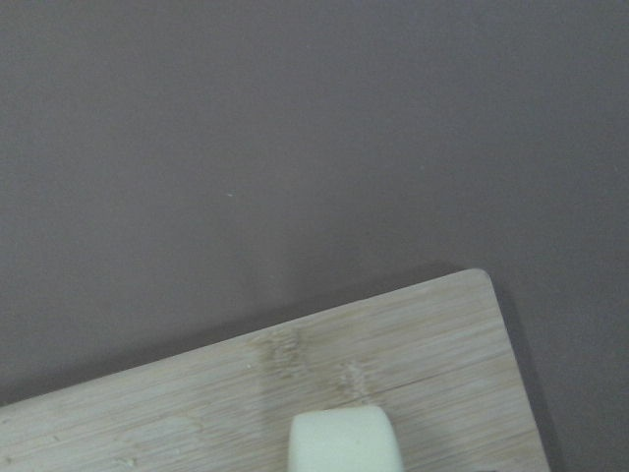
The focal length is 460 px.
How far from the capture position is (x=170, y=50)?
0.20m

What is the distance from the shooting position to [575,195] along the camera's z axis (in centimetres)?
20.2

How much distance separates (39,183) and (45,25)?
0.07 metres

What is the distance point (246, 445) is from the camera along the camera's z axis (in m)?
0.17

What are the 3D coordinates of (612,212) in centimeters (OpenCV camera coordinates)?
(13.2, -1.1, 20.2)

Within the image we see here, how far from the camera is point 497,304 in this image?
0.18m

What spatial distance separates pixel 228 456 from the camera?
0.555 ft

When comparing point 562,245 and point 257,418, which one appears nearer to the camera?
point 257,418

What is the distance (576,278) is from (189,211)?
0.17 m

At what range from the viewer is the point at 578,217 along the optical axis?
201 millimetres

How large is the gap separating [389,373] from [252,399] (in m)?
0.05

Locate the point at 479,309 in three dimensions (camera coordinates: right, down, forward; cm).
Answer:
(6.4, 2.8, 18.0)

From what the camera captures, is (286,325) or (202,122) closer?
(286,325)

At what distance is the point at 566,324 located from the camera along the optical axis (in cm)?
19.7

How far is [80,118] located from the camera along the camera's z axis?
0.19 meters

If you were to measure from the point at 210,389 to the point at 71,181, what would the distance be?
105mm

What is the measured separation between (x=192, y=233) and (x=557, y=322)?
0.529 feet

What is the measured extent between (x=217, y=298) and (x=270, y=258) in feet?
0.09

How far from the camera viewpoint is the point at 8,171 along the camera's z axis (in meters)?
0.19

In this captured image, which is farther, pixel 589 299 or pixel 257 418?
pixel 589 299

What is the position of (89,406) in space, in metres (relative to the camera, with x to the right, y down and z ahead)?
(-0.083, 0.062, 0.169)
